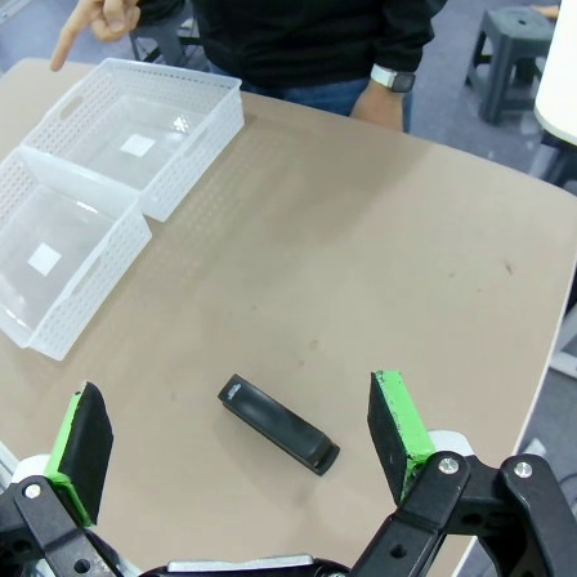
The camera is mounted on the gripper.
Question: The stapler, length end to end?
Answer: 119 mm, roughly.

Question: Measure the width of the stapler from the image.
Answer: It's about 32 mm across.

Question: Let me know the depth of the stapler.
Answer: I'd estimate 389 mm.

